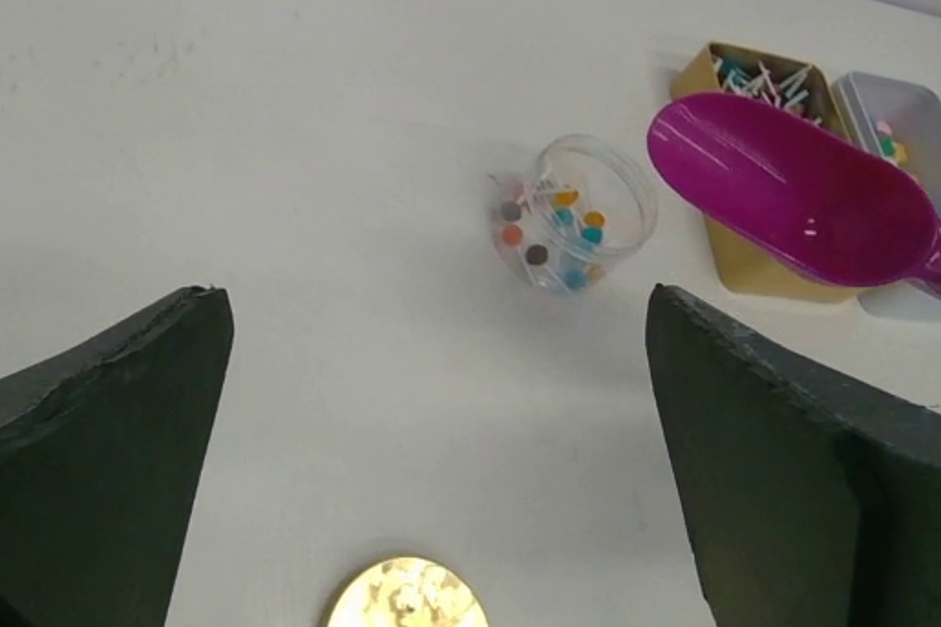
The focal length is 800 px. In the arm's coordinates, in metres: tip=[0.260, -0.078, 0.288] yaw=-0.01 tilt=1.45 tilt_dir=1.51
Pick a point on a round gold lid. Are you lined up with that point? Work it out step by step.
Round gold lid: pixel (406, 600)
Going straight down, the gripper lands at: (240, 544)
Gap right in the picture: about 0.078 m
Gap up in the picture: about -0.021 m
Picture right, in the arm's axes = (cos(yaw), sin(yaw)) = (cos(-0.01), sin(-0.01)) = (1.000, -0.010)
Picture up, in the arm's axes = (-sin(yaw), cos(yaw)) = (0.010, 1.000)
Move = gap right * picture right + gap up * picture up = 0.078 * (1.000, -0.010) + (-0.021) * (0.010, 1.000) = (0.078, -0.022) m
New position = tip + move = (0.260, -0.078) + (0.078, -0.022) = (0.338, -0.100) m
Length of the move = sqrt(0.078^2 + (-0.022)^2) = 0.081 m
Lined up (within 0.02 m)? 0.081 >= 0.02, so no
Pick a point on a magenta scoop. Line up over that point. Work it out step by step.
Magenta scoop: pixel (793, 189)
Going straight down, the gripper lands at: (240, 544)
Gap right in the picture: about 0.193 m
Gap up in the picture: about 0.124 m
Picture right, in the arm's axes = (cos(yaw), sin(yaw)) = (cos(-0.01), sin(-0.01)) = (1.000, -0.010)
Picture up, in the arm's axes = (-sin(yaw), cos(yaw)) = (0.010, 1.000)
Move = gap right * picture right + gap up * picture up = 0.193 * (1.000, -0.010) + 0.124 * (0.010, 1.000) = (0.194, 0.122) m
New position = tip + move = (0.260, -0.078) + (0.194, 0.122) = (0.454, 0.044) m
Length of the move = sqrt(0.194^2 + 0.122^2) = 0.229 m
Lined up before the move (within 0.02 m)? 0.229 >= 0.02, so no
